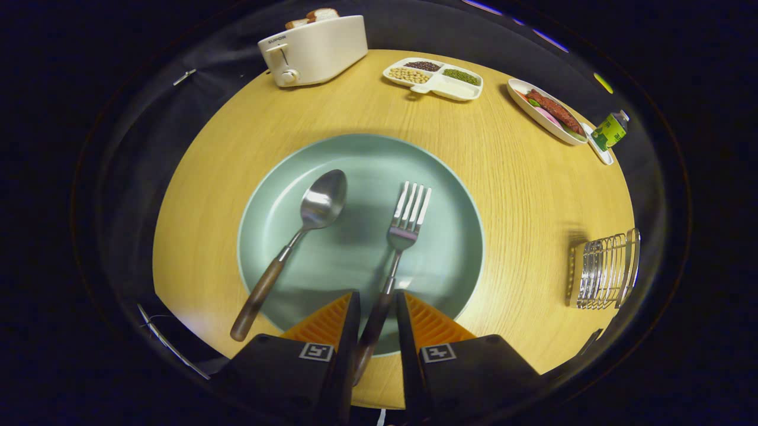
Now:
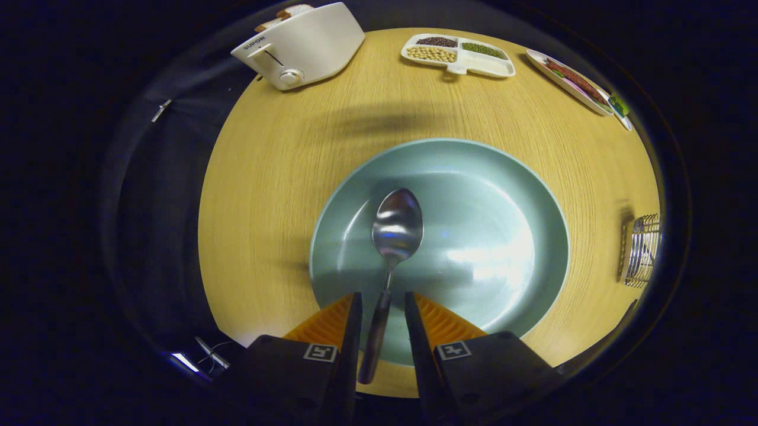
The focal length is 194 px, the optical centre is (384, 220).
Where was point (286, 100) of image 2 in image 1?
[279, 96]
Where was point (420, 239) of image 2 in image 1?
[335, 217]
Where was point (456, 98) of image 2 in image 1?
[410, 113]
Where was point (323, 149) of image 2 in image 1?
[288, 139]
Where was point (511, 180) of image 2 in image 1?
[431, 178]
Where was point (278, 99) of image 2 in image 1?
[273, 94]
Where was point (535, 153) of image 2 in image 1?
[468, 163]
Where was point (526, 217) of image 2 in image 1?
[442, 212]
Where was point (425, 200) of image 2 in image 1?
[349, 186]
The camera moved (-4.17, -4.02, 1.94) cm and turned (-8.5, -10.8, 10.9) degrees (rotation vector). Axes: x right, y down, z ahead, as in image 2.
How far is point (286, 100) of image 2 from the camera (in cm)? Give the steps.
Match in image 1: (279, 96)
Lens distortion: too large to triangulate
Depth by eye ≈ 22.3 cm
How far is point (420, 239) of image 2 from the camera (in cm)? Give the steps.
Match in image 1: (335, 217)
Lens distortion: small
With the camera's turn undone = (335, 217) rotated by (8.5, 10.8, -10.9) degrees = (370, 194)
Shift in x = 370 - 420 = -50 px
Pixels from centre = 370 - 384 = -14 px
Depth = (focal length × move right - pixels from centre × move ahead) / shift = (194 × (-4.17) - (-14) × 1.94) / (-50) = (-808.98 - (-27.16)) / (-50) = -781.82 / (-50) = 15.6 cm
